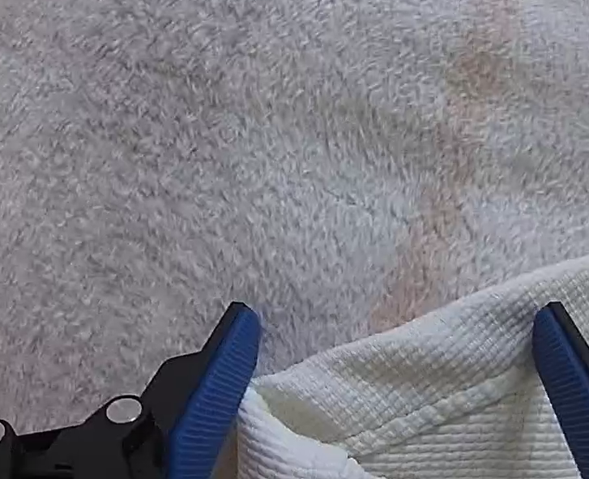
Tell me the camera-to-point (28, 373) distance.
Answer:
~13.0 centimeters
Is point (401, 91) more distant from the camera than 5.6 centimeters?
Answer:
yes
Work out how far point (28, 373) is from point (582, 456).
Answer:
~14.3 centimeters
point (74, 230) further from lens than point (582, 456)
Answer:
yes
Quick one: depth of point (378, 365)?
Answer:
~11.6 centimeters
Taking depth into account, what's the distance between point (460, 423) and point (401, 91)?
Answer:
~9.0 centimeters
